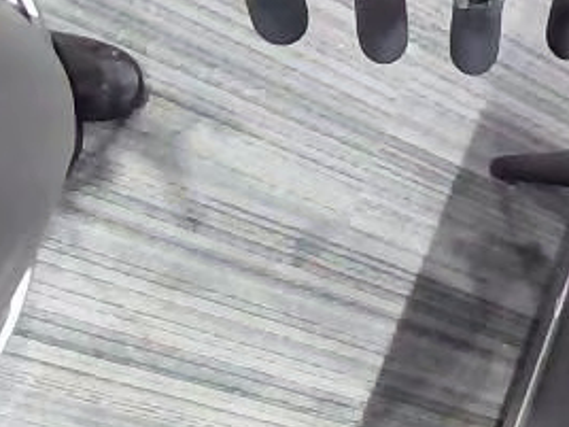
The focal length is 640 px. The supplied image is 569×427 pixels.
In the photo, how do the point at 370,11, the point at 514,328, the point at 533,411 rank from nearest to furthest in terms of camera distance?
the point at 370,11 → the point at 533,411 → the point at 514,328

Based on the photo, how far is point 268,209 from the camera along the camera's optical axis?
1.985 feet

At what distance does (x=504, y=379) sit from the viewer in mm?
656

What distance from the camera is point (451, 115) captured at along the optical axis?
61.4 centimetres

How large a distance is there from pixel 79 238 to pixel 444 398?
0.365 meters

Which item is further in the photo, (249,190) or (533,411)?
(249,190)

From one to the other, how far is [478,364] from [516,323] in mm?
57

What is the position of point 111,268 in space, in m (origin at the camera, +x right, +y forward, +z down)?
(-0.135, 0.595, 0.042)

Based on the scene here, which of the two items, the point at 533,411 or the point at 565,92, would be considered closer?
the point at 533,411

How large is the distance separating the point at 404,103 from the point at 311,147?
10.0 centimetres

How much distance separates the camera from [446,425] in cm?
65.3

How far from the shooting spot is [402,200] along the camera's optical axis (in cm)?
61.9

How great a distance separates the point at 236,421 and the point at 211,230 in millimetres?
170

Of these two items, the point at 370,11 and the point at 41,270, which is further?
the point at 41,270

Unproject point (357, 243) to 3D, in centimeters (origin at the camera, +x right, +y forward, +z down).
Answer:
(7.0, 61.9, 3.0)

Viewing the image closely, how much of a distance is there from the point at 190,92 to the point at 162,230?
119 mm

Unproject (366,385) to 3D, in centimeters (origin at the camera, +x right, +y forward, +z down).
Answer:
(8.1, 63.7, 16.3)

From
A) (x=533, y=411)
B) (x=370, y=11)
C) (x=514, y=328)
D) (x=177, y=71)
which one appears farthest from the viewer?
(x=514, y=328)

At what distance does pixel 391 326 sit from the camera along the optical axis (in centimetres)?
63.4

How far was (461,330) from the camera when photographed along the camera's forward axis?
2.114ft

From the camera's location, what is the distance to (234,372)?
61.9 centimetres

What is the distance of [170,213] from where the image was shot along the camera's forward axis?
1.953 ft

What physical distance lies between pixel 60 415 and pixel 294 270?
20.8 cm
